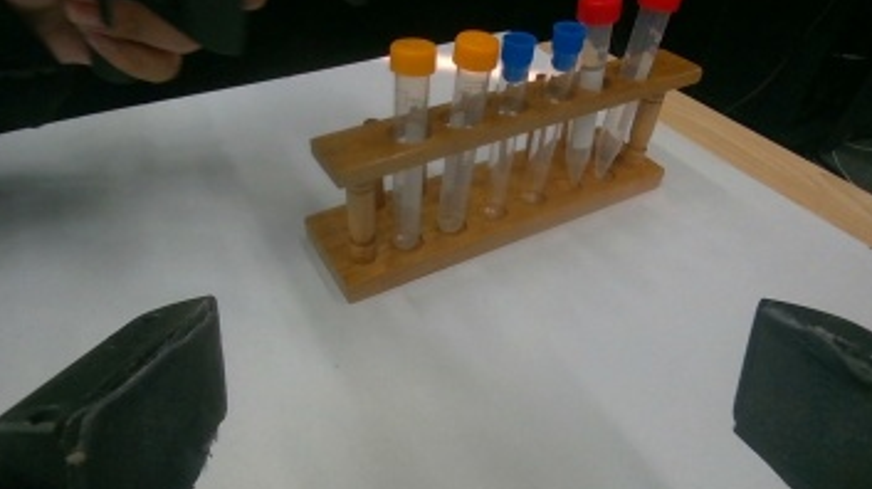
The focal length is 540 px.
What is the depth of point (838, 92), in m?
1.381
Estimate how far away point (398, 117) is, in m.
0.258
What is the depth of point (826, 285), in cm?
31.5
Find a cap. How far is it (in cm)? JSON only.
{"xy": [411, 50], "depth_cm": 23.9}
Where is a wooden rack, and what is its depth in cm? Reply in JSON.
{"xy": [356, 151], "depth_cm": 25.1}
